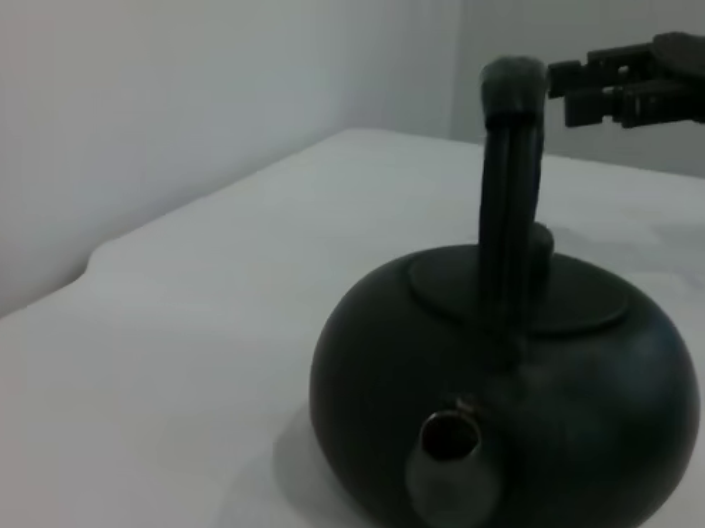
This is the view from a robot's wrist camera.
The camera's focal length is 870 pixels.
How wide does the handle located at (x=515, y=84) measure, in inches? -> 0.6
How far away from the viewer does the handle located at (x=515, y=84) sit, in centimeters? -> 24.6
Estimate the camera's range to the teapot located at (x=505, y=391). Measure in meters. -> 0.256
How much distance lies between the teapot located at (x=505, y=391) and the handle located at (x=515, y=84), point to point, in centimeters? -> 8.8
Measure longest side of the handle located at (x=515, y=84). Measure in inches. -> 3.5
